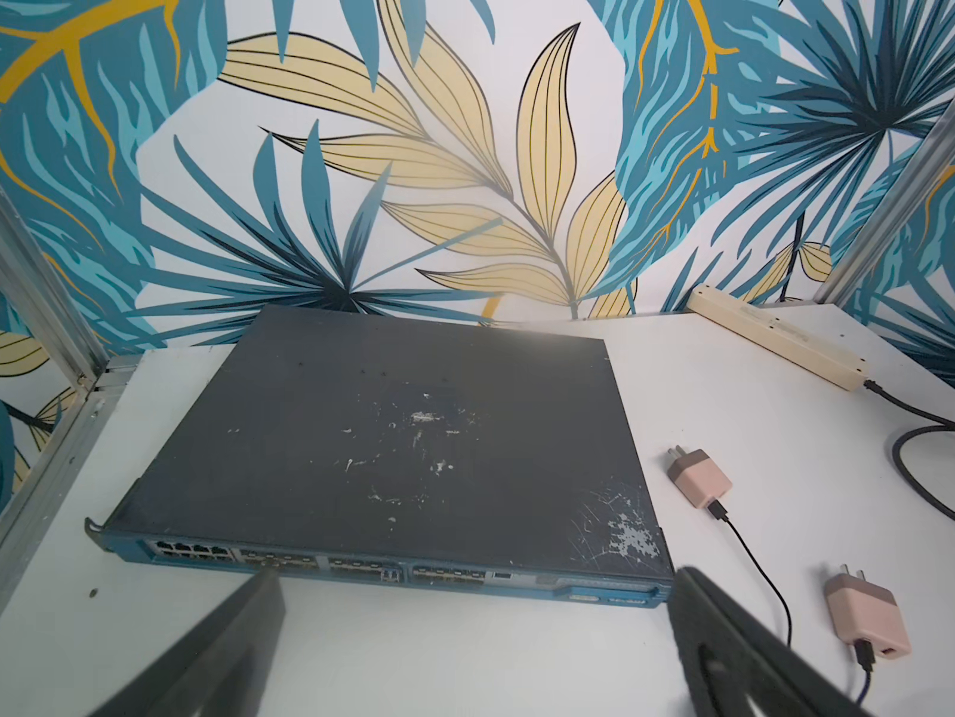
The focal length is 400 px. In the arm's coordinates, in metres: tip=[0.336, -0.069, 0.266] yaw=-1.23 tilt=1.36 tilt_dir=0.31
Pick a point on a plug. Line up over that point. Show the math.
Plug: at (863, 606)
Spot straight below the gripper: below the image
Error right in the image ≈ 0.353 m
Error up in the image ≈ 0.093 m
Image right, in the arm's axes = (cos(yaw), sin(yaw)) = (cos(-1.23), sin(-1.23)) = (0.334, -0.942)
Image up, in the arm's axes = (-sin(yaw), cos(yaw)) = (0.942, 0.334)
Move = error right * image right + error up * image up = 0.353 * (0.334, -0.942) + 0.093 * (0.942, 0.334) = (0.206, -0.301) m
New position = tip + move = (0.336, -0.069) + (0.206, -0.301) = (0.542, -0.370) m
Length of the move = sqrt(0.206^2 + (-0.301)^2) = 0.365 m
Lined up before the move (within 0.02 m)? 0.365 >= 0.02, so no
